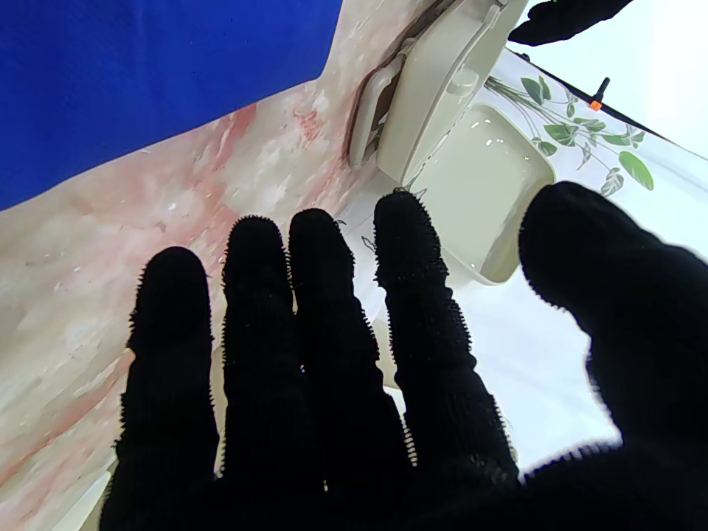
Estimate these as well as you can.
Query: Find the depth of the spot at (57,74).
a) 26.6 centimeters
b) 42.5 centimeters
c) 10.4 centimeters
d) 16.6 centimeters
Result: c) 10.4 centimeters
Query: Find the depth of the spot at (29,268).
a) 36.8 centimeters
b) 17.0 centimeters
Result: b) 17.0 centimeters
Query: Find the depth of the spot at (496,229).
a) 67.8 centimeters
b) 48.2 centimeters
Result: a) 67.8 centimeters
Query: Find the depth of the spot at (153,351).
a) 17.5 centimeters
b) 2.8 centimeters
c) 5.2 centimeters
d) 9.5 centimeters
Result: d) 9.5 centimeters
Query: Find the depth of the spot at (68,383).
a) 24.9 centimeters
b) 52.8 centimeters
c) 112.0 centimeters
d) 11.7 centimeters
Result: a) 24.9 centimeters
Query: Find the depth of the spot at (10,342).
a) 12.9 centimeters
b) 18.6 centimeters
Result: b) 18.6 centimeters
